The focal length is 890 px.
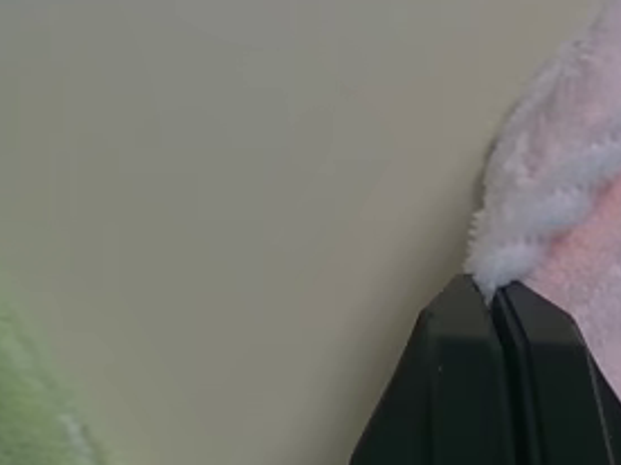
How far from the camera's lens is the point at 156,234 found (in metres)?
0.19

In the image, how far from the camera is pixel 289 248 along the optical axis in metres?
0.18

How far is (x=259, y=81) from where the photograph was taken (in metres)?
0.20

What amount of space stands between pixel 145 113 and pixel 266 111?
2.8 centimetres

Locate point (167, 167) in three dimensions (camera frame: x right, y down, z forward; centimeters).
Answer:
(-3.0, -1.4, 19.7)

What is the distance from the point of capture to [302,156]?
0.618 feet

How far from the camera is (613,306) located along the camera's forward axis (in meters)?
0.13

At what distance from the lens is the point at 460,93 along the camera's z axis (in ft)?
0.60

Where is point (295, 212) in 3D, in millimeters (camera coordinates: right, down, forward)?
(-3, -4, 186)

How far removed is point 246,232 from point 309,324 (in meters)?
0.02

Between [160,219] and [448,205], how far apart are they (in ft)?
0.20

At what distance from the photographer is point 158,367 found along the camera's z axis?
7.32 inches

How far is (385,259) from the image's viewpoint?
179 mm

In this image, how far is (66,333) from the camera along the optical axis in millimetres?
194

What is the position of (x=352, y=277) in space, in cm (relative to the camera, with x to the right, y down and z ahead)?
(0.9, 0.9, 17.9)

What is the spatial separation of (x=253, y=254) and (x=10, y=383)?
0.06 meters

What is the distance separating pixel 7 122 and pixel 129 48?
0.108 ft
